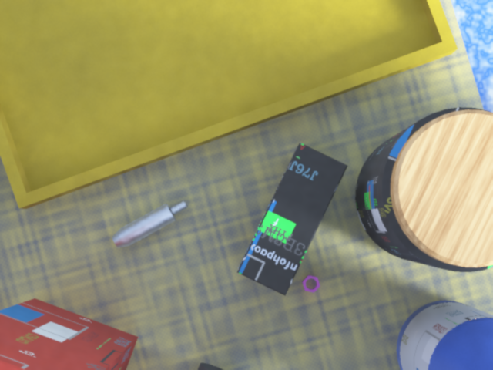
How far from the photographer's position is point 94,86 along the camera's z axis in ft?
2.006

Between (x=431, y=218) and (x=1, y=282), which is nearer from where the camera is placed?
(x=431, y=218)

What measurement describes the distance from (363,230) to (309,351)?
0.082 metres

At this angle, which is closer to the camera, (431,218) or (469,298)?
(431,218)

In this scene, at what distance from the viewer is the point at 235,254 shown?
610 millimetres

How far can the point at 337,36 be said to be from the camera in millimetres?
611

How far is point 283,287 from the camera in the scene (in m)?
0.533

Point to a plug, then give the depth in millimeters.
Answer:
(147, 224), 599 millimeters

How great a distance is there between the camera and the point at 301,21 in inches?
24.09

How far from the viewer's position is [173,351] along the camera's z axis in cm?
60.8

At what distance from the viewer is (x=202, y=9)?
2.010 feet

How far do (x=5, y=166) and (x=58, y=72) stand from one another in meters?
0.068

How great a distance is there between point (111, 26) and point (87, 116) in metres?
0.058

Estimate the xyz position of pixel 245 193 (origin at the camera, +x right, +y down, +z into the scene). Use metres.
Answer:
(-0.001, 0.005, 0.611)

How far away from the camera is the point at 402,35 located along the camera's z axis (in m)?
0.611

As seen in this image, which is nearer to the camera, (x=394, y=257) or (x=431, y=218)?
(x=431, y=218)

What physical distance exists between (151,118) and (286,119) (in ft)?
0.274

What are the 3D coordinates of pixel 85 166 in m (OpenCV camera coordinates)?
(-0.100, -0.012, 0.610)
